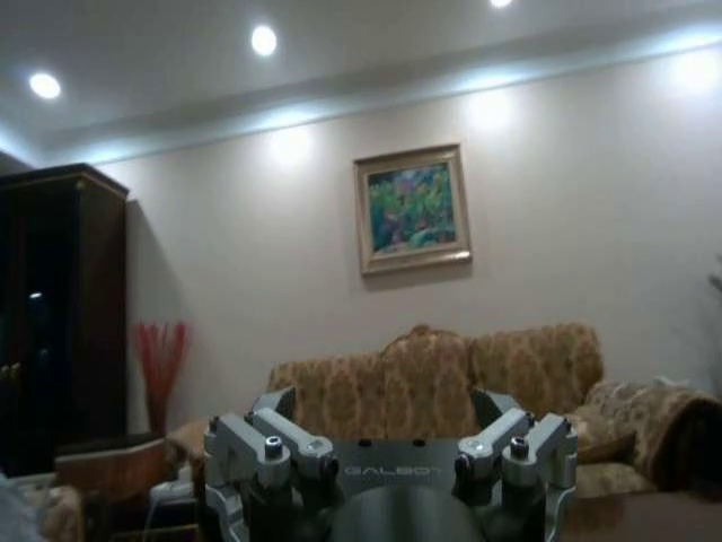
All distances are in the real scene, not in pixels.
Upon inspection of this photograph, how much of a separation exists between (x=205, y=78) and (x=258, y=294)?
120.3 cm

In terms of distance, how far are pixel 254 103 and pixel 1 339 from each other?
1990 mm

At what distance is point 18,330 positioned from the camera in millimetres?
2296

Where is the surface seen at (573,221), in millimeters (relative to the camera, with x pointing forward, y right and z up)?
(2481, 1425, 270)

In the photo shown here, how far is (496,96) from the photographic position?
2658mm

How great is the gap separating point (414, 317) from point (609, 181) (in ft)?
4.956

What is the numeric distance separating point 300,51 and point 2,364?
2407mm

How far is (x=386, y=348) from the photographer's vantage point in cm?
248.6

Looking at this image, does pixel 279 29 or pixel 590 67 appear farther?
pixel 590 67

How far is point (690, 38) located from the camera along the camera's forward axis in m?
2.586

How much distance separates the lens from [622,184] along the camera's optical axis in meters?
2.482

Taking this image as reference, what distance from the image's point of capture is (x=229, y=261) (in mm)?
2662

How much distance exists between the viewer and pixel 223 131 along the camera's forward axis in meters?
2.805

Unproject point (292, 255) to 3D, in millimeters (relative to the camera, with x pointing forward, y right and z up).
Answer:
(2635, -513, 104)

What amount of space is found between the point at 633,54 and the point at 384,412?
8.503 feet

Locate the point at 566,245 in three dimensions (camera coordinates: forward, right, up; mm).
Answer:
(2464, 1369, 149)

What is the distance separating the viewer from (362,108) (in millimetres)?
2749

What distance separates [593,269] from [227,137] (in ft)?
8.908

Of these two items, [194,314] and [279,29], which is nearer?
[279,29]

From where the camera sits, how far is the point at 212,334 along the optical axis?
259.4 centimetres

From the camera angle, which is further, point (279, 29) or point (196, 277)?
point (196, 277)
